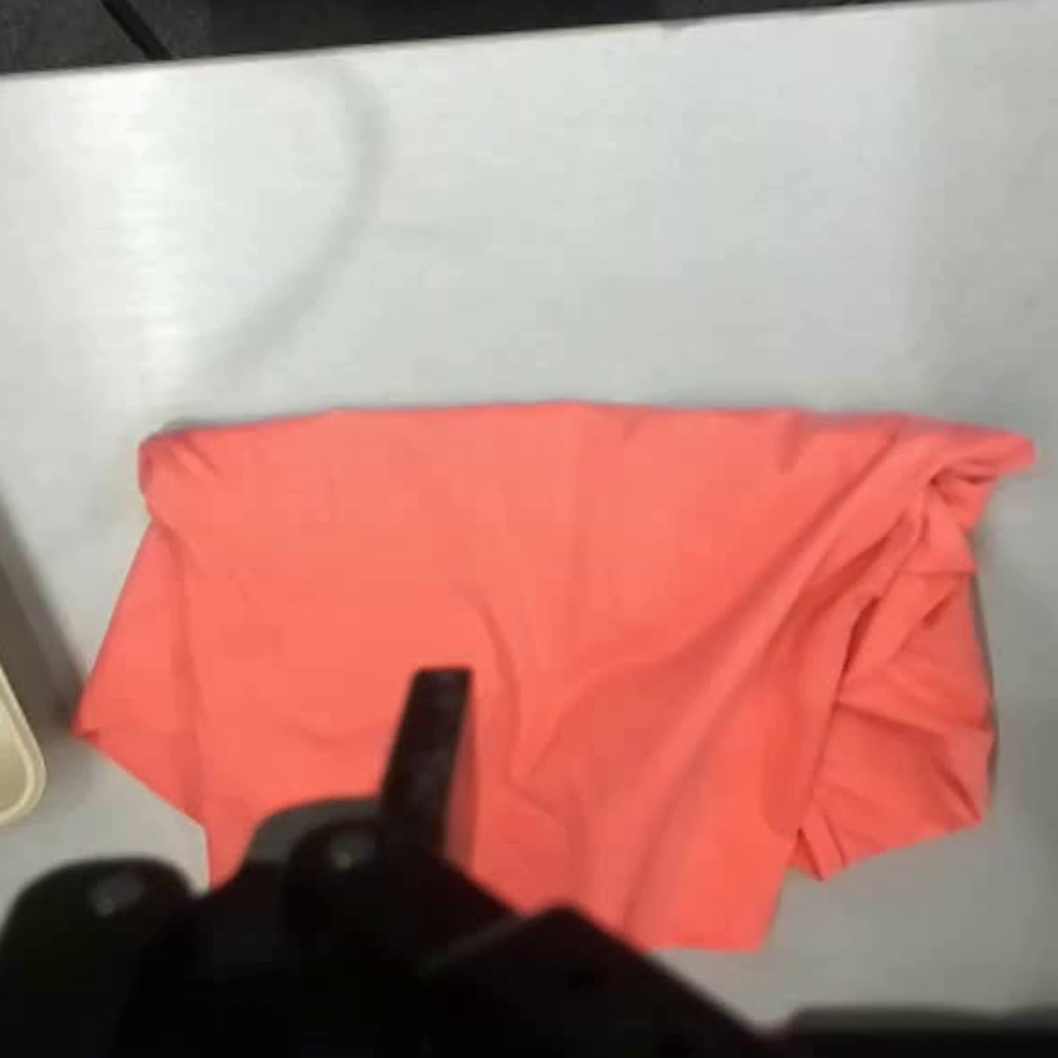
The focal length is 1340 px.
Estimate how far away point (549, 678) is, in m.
0.622
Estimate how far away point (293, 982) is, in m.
0.113
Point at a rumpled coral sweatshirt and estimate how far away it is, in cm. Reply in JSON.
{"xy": [603, 640], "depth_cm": 61.3}
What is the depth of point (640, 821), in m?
0.614
